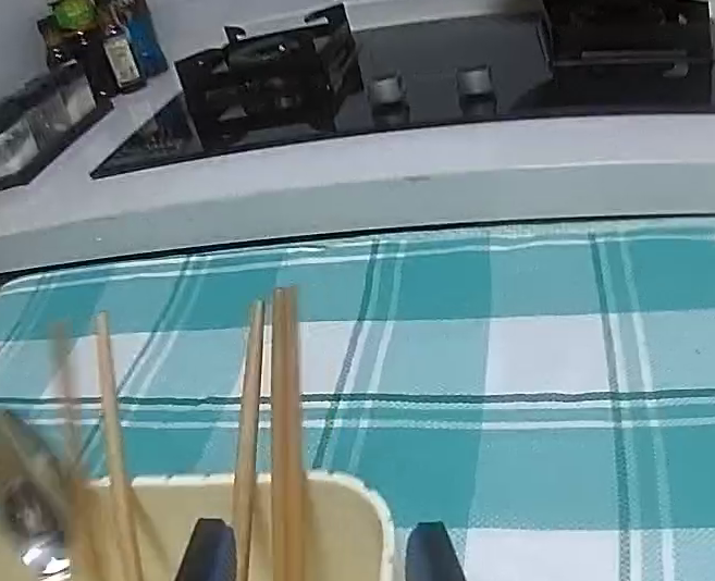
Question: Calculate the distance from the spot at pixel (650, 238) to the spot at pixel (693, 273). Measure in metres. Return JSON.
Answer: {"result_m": 0.050}

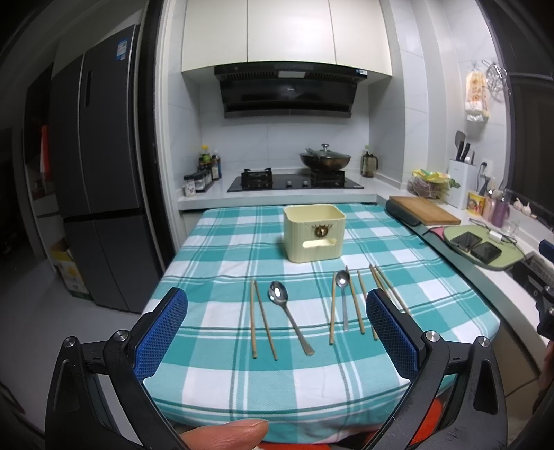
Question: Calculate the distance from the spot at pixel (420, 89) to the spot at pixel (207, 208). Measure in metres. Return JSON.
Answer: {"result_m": 1.412}

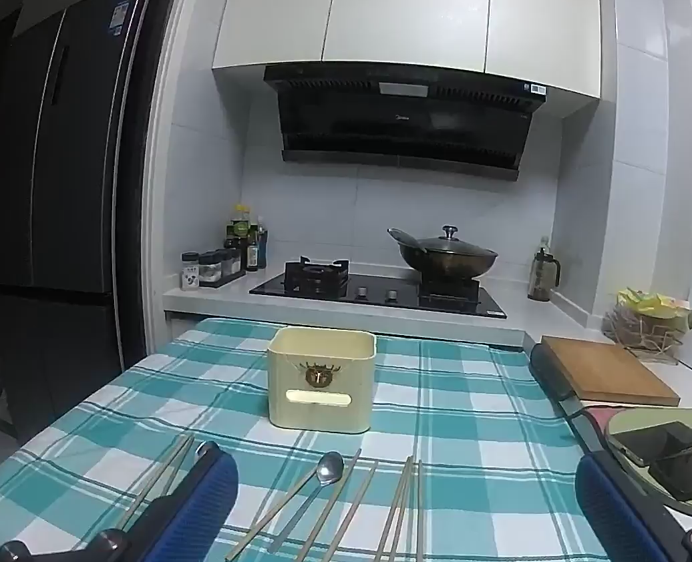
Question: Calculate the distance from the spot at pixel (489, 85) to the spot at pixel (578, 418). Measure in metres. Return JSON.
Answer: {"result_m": 0.985}

